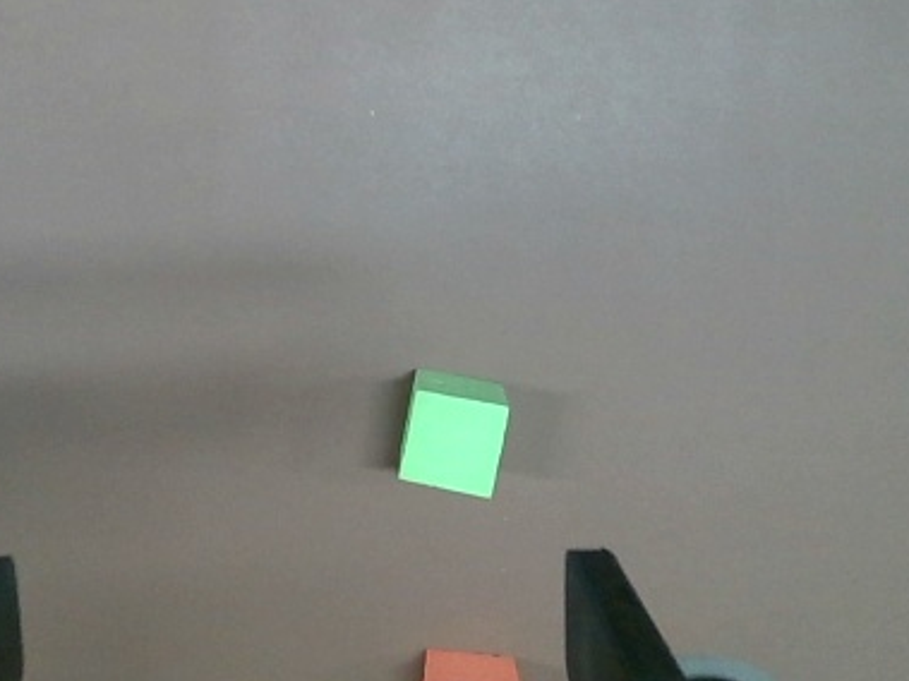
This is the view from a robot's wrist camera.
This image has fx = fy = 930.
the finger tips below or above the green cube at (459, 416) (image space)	below
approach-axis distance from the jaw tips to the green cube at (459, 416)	40.8 cm
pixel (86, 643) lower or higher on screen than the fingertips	lower
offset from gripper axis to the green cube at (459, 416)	right: 7.9 cm and down: 10.7 cm
